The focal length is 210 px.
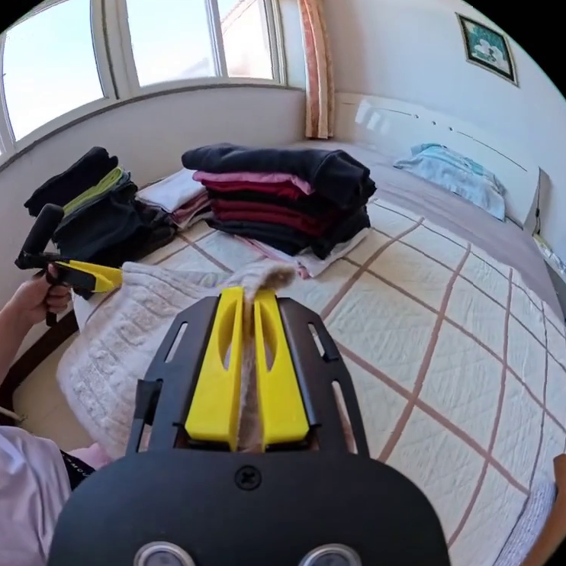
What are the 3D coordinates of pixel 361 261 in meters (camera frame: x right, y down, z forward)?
(0.181, -0.053, 0.481)

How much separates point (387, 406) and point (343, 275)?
0.264 m

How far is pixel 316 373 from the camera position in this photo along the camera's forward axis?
74mm

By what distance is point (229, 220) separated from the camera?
503mm

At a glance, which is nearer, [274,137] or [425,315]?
[425,315]

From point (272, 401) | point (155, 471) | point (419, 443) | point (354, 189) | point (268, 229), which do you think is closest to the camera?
point (155, 471)

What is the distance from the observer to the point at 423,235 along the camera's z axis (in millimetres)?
618

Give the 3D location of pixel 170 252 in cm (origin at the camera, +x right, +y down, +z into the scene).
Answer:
(-29.2, -9.0, 51.5)

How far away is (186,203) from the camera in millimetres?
575

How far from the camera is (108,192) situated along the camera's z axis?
0.607m

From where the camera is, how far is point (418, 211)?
0.768 m

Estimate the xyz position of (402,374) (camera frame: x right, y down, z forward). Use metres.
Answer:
(0.179, 0.124, 0.270)

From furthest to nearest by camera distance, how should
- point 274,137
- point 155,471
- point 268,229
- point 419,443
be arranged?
point 274,137, point 268,229, point 419,443, point 155,471

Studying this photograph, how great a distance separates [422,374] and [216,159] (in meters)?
0.536

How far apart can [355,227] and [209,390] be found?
1.676 feet

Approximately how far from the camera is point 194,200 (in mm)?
588

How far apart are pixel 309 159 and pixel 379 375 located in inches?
13.28

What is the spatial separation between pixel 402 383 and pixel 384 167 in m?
1.481

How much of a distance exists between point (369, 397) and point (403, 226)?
0.594 m

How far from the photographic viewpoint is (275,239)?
0.448 m

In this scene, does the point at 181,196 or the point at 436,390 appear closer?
the point at 436,390

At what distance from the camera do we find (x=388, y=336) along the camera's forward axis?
1.061ft

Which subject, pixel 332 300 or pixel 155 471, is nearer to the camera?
pixel 155 471
